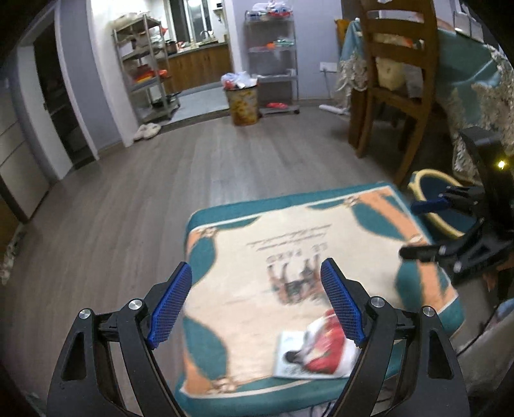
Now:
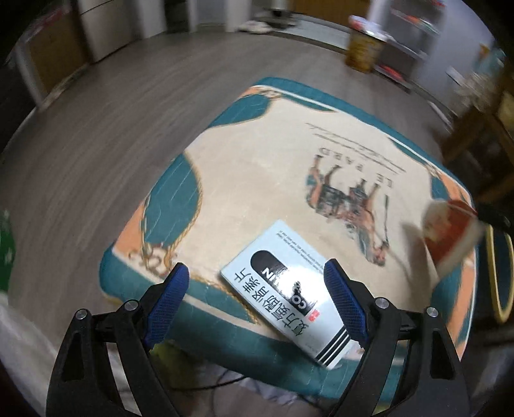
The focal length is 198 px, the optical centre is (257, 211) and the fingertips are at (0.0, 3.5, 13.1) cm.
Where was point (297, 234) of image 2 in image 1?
[289, 326]
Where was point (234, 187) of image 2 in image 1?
[236, 321]
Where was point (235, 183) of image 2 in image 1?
[235, 319]
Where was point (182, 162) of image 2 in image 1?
[193, 323]
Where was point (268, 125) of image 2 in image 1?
[225, 264]
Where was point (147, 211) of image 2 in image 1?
[197, 363]
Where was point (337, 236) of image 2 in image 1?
[310, 309]
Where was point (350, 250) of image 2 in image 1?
[323, 310]
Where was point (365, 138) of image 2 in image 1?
[290, 223]
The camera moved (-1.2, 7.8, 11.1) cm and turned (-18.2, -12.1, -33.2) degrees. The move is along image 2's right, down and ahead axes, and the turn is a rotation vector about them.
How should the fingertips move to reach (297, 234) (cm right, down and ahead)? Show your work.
In image 1: (289, 326)
Lens distortion: too large to triangulate
Estimated depth: about 16.7 cm
Right of the camera = (x - centre x) * depth / focal length = (297 - 257) * 16.7 / 198 = 3.4 cm
Down from the camera = (y - centre y) * depth / focal length = (234 - 211) * 16.7 / 198 = 1.9 cm
From the fingertips = (right, down, depth) - fingertips = (3.4, 1.9, 16.7) - (0.0, 3.5, 13.1) = (3.4, -1.6, 3.6) cm
Is that point where the fingertips would close? no
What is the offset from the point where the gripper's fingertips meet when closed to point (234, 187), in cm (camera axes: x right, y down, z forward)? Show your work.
In image 1: (236, 321)
Lens distortion: too large to triangulate
Estimated depth: about 20.3 cm
Right of the camera: about -2.3 cm
Down from the camera: about -2.6 cm
From the fingertips = (right, down, depth) - fingertips = (-2.3, -2.6, 20.3) - (0.0, 3.5, 13.1) = (-2.3, -6.1, 7.2) cm
Is that point where the fingertips would close? no
